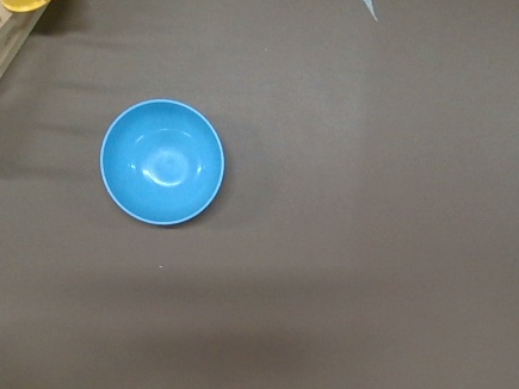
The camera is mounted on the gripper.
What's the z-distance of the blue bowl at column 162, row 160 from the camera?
It's about 53.8 centimetres away.
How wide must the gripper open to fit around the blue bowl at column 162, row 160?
Just about 13.7 centimetres.
